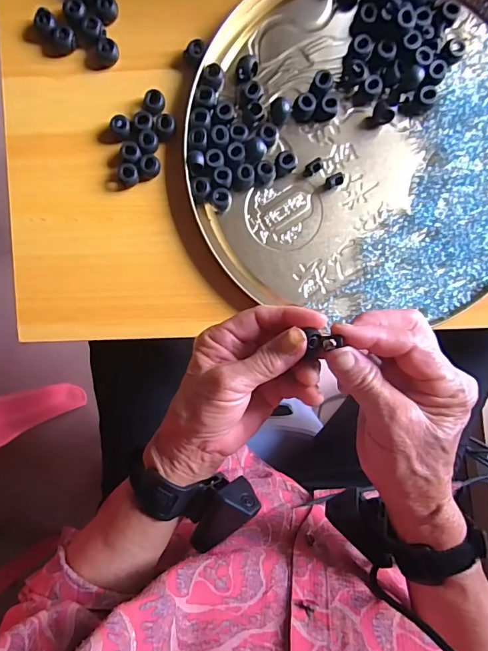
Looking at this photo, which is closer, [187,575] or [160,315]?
[187,575]

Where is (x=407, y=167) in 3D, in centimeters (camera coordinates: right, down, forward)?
(13.0, -12.5, 37.9)

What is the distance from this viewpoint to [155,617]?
23.2 cm

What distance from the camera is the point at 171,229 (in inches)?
14.23

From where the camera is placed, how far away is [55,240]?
1.131ft

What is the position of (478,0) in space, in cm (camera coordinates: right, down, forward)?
(18.0, -25.1, 39.4)

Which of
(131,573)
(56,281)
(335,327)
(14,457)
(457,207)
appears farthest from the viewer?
(14,457)

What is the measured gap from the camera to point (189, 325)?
36.0 centimetres

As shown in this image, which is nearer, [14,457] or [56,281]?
[56,281]

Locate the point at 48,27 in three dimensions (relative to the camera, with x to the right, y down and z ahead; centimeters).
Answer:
(-15.8, -23.2, 34.7)

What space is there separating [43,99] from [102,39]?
66 mm

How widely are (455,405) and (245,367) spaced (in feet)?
0.414

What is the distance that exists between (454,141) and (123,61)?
27.7 centimetres

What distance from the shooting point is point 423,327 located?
28.3 centimetres

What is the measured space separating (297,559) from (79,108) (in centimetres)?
41.0

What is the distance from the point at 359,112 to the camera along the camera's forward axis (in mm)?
384

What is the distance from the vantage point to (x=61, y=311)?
13.55 inches

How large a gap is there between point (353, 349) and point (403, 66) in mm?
243

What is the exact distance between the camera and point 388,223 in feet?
1.228

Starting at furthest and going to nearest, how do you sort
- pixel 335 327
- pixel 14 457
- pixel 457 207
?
pixel 14 457 > pixel 457 207 > pixel 335 327

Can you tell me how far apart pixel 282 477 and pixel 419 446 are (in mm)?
238

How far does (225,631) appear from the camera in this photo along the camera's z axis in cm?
24.2

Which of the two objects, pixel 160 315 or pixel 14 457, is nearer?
pixel 160 315
